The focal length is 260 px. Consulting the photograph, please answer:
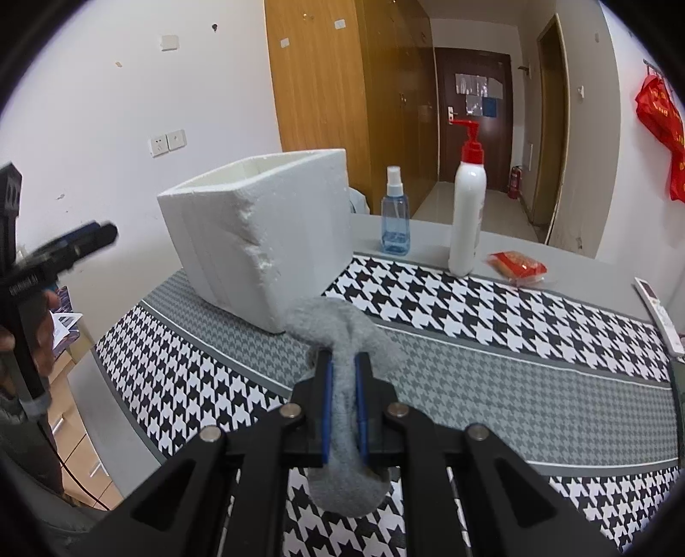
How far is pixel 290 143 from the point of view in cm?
141.6

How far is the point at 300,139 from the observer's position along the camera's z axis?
4.508 ft

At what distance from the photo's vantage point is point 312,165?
0.793ft

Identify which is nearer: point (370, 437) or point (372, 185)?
point (370, 437)

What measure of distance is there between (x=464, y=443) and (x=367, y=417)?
0.033 meters

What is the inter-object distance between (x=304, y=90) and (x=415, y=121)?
47.82 inches

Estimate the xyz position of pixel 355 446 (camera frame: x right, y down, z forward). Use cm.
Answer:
(0.5, 5.7, 8.5)

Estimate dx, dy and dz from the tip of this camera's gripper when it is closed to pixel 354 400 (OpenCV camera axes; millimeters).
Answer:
(4, 8, -28)

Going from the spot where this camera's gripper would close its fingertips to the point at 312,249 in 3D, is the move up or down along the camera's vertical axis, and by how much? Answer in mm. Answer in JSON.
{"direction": "up", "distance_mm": 83}

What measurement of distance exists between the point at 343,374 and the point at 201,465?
0.070 m

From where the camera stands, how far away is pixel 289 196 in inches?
8.87

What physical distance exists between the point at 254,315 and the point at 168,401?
0.136m

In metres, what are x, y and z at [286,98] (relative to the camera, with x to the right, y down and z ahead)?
(-0.336, -1.144, 1.221)

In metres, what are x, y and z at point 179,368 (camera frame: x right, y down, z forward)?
(-0.183, 0.086, 0.244)

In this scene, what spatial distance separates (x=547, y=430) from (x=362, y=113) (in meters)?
1.425

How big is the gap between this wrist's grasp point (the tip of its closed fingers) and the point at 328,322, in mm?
23

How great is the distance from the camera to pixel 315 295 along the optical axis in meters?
0.311

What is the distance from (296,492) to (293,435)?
0.123m

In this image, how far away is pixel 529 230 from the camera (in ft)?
6.713

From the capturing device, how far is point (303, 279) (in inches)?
11.03

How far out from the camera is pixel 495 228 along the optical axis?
210.2 centimetres

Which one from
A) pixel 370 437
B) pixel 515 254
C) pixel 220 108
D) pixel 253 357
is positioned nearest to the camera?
pixel 370 437

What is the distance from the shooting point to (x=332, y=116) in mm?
1203

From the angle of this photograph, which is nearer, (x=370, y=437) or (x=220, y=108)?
(x=370, y=437)

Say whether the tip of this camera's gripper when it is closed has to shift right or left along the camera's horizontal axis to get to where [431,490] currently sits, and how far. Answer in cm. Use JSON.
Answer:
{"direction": "right", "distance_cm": 2.0}

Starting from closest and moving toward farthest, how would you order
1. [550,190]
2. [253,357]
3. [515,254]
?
[253,357] → [515,254] → [550,190]
